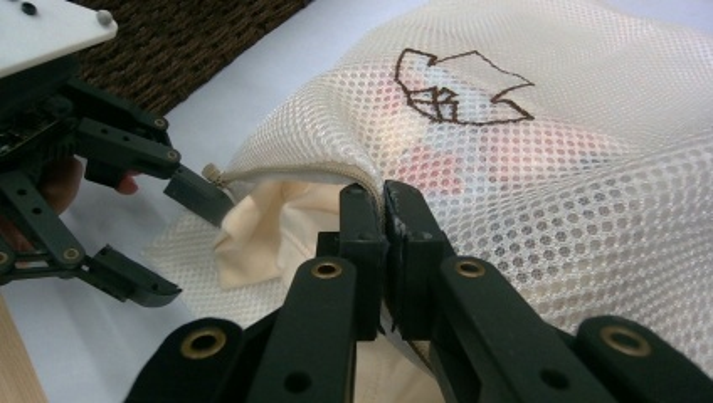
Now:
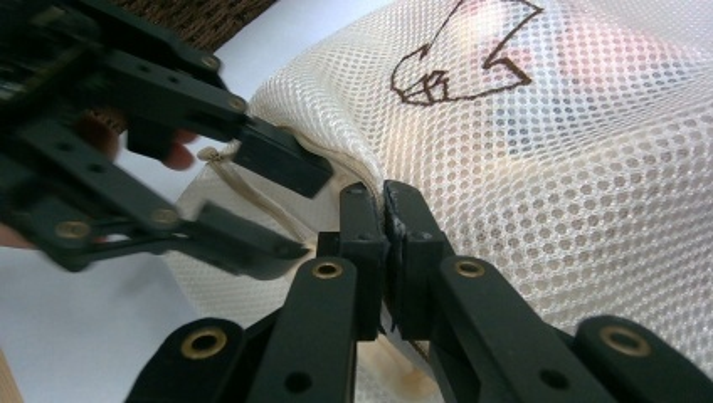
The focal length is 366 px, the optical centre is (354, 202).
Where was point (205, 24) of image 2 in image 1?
[229, 31]
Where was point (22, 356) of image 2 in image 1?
[43, 344]
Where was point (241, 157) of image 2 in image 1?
moved
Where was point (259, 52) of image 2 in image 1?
[279, 61]
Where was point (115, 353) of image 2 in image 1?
[134, 344]
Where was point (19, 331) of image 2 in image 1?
[40, 319]
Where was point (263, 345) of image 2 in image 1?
on the gripper
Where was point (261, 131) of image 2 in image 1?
moved
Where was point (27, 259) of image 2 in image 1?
hidden
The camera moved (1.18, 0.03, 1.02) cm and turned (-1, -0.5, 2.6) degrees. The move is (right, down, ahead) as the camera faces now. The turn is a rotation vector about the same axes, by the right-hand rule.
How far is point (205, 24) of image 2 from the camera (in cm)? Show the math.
In image 1: (229, 31)
Lens distortion: small
With the camera's turn undone = (229, 31) rotated by (1, 0.5, -2.6) degrees = (224, 30)
Shift in x = 224 − 205 = 19 px
Pixels from centre = 224 − 354 = -130 px
Depth = (focal length × move right − pixels from centre × move ahead) / shift = (366 × 1.18 − (-130) × 1.02) / 19 = (431.88 − (-132.6)) / 19 = 564.48 / 19 = 29.7 cm
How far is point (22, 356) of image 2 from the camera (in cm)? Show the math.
In image 1: (43, 344)
Lens distortion: small
With the camera's turn undone = (43, 344) rotated by (1, 0.5, -2.6) degrees = (57, 349)
Shift in x = 57 − 22 = 35 px
Pixels from centre = 57 − 354 = -297 px
Depth = (focal length × move right − pixels from centre × move ahead) / shift = (366 × 1.18 − (-297) × 1.02) / 35 = (431.88 − (-302.94)) / 35 = 734.82 / 35 = 21.0 cm
